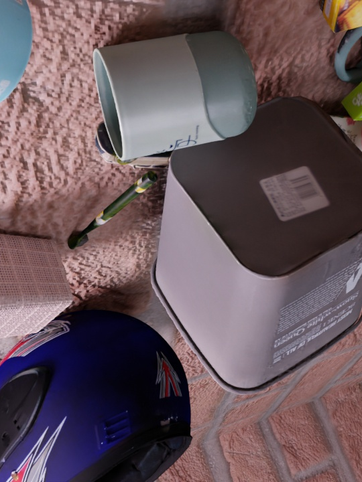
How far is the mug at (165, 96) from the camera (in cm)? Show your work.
Edges: (101, 107), (254, 74)
True size ~ 12.2 cm
Apparent size = sqrt((254 - 101)**2 + (107 - 74)**2) = 157 px
Focal length ~ 620 px
Depth = focal length * true size / apparent size = 620 * 12.2 / 157 = 48.2 cm
